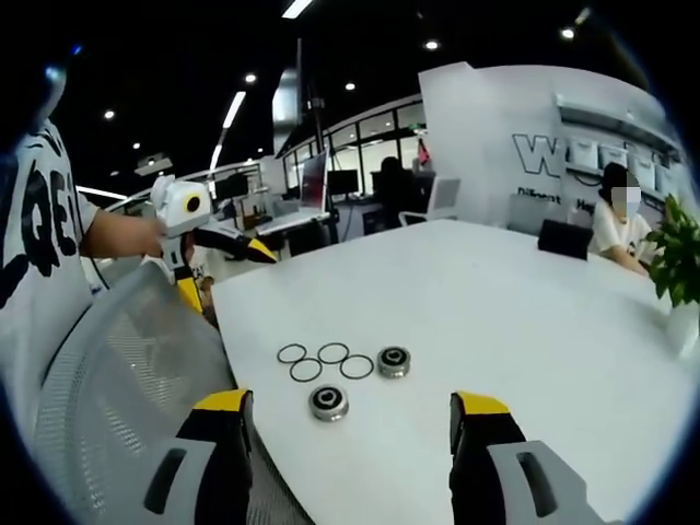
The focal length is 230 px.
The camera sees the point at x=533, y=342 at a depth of 27 centimetres.
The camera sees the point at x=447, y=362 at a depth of 27 centimetres.
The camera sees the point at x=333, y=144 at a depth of 405 centimetres.
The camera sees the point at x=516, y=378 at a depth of 22 centimetres.
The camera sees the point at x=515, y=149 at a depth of 167 centimetres.
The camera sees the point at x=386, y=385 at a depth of 25 centimetres.
